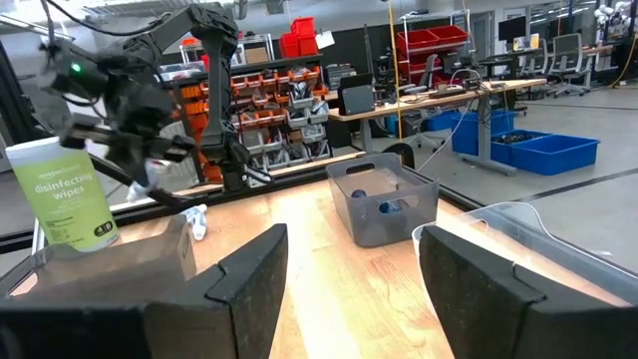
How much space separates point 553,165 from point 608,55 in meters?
3.177

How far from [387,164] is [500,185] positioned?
7.314ft

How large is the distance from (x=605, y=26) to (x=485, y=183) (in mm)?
3493

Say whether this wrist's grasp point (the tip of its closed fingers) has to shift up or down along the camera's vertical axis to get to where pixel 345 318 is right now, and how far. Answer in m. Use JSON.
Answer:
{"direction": "down", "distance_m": 0.128}

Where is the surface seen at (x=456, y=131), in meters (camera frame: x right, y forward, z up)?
(1.363, 3.251, 0.506)

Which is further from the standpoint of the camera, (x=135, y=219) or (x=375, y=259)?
(x=135, y=219)

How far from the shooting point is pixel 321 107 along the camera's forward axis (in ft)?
7.610

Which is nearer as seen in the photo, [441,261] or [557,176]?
[441,261]

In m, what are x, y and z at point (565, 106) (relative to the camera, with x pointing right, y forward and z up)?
(3.450, 4.508, 1.059)

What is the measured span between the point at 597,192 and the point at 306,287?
256.7 centimetres

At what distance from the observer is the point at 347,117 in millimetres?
2191

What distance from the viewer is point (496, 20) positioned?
13.870 ft

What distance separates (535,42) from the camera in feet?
13.340

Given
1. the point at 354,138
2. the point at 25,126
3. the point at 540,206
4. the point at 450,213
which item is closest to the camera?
the point at 450,213

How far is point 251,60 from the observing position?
220.0 cm

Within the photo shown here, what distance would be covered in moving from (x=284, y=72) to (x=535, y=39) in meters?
3.650

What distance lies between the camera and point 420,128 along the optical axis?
3.557 metres

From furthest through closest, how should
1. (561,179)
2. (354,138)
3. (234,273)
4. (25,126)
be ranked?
(354,138) > (561,179) > (25,126) > (234,273)

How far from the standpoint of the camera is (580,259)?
0.346 m

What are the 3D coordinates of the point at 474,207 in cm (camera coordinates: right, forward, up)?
(24.8, 52.2, -4.3)

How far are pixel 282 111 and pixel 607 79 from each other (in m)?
4.867

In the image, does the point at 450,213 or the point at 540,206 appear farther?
the point at 540,206

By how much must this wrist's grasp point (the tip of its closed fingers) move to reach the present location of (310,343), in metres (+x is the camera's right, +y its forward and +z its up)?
(-0.021, 0.211, -0.143)

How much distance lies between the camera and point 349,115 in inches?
87.69

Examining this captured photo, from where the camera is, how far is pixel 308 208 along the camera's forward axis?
2.120ft

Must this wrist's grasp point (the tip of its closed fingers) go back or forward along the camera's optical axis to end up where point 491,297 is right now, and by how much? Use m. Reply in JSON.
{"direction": "back", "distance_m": 0.043}

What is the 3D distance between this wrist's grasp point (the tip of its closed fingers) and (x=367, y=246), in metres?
0.373
